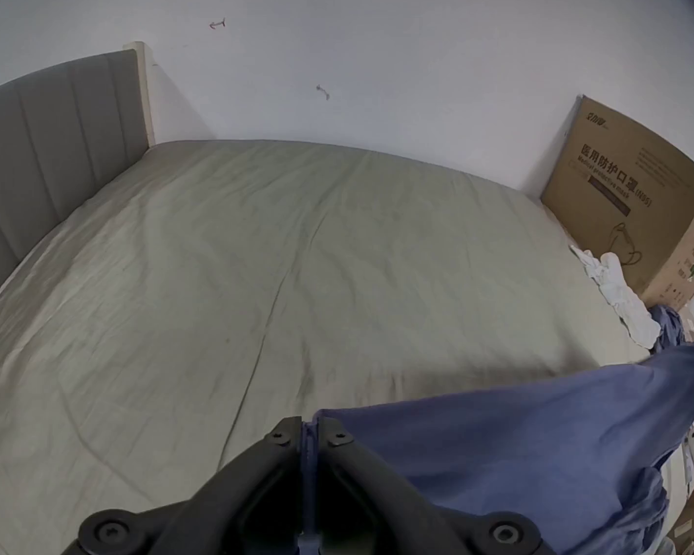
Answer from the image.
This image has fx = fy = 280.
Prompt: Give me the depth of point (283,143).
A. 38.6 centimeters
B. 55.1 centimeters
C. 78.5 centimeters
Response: C

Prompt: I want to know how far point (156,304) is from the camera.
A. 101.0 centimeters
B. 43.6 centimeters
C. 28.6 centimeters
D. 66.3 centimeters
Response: C

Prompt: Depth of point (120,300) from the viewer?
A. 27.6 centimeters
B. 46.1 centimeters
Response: A

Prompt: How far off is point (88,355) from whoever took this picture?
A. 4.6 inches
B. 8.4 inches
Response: B

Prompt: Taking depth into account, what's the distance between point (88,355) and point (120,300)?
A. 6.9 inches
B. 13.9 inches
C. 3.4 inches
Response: C

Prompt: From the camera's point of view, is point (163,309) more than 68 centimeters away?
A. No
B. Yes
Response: A

